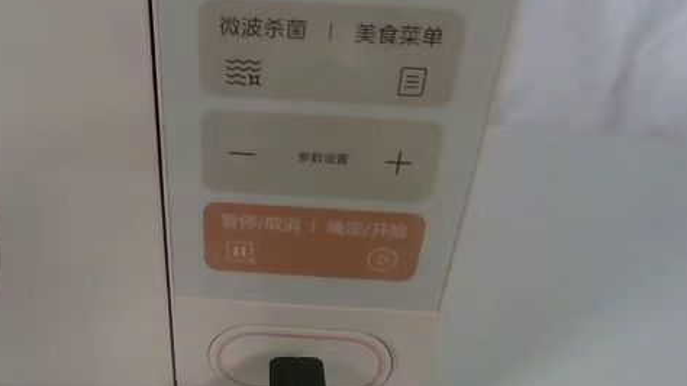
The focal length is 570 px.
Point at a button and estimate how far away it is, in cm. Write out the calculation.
Pixel: (257, 153)
Edge pixels: (203, 151), (436, 162)
Size in the image = sqrt((436 - 203)^2 + (162 - 151)^2) = 233 px
True size: about 5.8 cm
Distance = focal length * true size / size in the image = 570 * 5.8 / 233 = 14.2 cm
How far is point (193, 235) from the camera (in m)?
0.156
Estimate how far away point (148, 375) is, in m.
0.188
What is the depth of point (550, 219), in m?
0.326
